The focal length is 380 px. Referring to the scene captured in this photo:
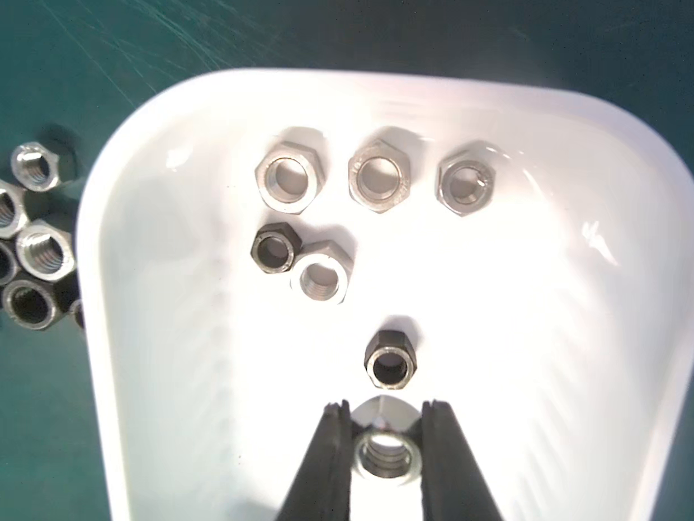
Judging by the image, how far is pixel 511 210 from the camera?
150 mm

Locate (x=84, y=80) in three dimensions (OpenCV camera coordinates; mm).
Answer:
(-105, -68, 153)

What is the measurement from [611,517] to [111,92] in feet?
0.765

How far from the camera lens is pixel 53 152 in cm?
15.7

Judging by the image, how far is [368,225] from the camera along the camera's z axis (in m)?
0.156

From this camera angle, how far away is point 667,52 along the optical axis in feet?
0.429

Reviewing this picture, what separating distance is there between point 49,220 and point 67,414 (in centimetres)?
9.7

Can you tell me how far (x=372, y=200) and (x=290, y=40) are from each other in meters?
0.066

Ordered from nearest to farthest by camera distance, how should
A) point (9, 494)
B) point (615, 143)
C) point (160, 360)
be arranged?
point (615, 143)
point (160, 360)
point (9, 494)

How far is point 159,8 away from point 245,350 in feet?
0.447

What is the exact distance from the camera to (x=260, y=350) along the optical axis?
7.07 inches

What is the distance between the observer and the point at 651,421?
0.108 m

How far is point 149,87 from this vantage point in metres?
0.151

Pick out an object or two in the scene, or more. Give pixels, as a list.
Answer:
- white box [648,189]

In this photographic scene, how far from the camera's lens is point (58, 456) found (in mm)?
213

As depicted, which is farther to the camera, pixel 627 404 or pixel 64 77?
pixel 64 77

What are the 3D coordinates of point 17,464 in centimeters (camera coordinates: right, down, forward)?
(-17.1, 9.7, 21.6)

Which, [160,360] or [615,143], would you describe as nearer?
[615,143]
